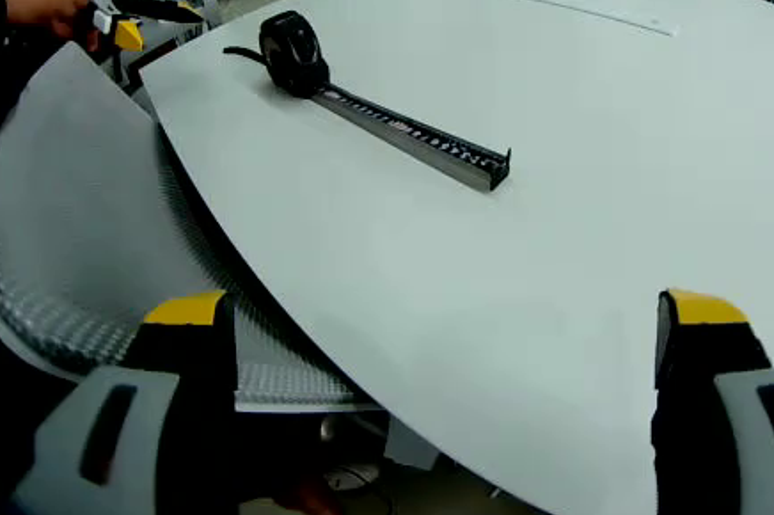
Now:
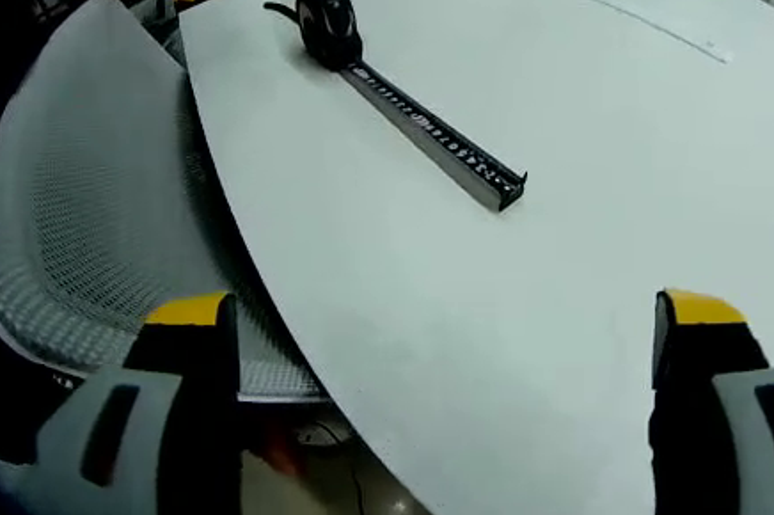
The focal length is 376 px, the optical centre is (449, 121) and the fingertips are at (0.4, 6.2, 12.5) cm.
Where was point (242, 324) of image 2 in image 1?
[247, 329]
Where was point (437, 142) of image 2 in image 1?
[419, 142]
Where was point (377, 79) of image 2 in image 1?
[348, 97]
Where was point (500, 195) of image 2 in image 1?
[489, 175]
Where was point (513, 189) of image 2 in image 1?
[500, 167]
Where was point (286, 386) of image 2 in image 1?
[307, 391]
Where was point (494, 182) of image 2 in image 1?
[481, 165]
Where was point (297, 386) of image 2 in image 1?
[322, 392]
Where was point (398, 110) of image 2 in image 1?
[375, 121]
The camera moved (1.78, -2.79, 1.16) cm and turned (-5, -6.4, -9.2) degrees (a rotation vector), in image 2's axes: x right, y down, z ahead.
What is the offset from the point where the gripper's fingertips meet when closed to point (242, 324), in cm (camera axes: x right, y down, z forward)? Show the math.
In image 1: (247, 329)
Lens distortion: too large to triangulate
Depth: about 17.5 cm
Right of the camera: about -12.3 cm
Down from the camera: about 12.1 cm
Offset = (right, down, depth) - fingertips = (-12.3, 12.1, 17.5) - (0.4, 6.2, 12.5) = (-12.7, 5.9, 5.0) cm
Is that point where the fingertips would close? no
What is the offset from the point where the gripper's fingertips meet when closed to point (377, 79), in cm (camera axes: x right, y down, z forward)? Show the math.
In image 1: (348, 97)
Lens distortion: small
With the camera's turn undone = (348, 97) rotated by (5, 6.4, 9.2) degrees = (399, 52)
Shift in y = 52 - 79 = -27 px
Pixels from centre = 52 - 121 = -69 px
Depth = (focal length * move down - pixels from centre * move ahead) / shift = (376 * (-2.79) - (-69) * 1.16) / (-27) = (-1049.04 - (-80.04)) / (-27) = -969 / (-27) = 35.9 cm
Right of the camera: about -7.0 cm
Down from the camera: about -4.1 cm
Offset = (right, down, depth) - fingertips = (-7.0, -4.1, 35.9) - (0.4, 6.2, 12.5) = (-7.4, -10.3, 23.4) cm
Is that point where the fingertips would close? no
